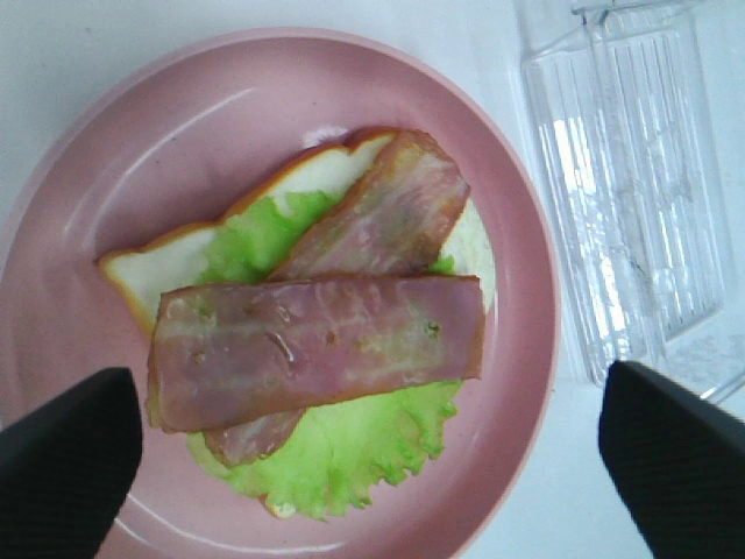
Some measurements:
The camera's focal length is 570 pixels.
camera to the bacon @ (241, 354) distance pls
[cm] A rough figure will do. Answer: Somewhere near 18 cm.
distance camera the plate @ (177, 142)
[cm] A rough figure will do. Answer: It's 19 cm away.
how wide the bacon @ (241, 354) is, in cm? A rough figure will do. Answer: About 4 cm.
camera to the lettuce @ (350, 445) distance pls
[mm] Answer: I'd say 208 mm.
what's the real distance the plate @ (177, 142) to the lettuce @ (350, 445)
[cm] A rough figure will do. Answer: Approximately 12 cm.
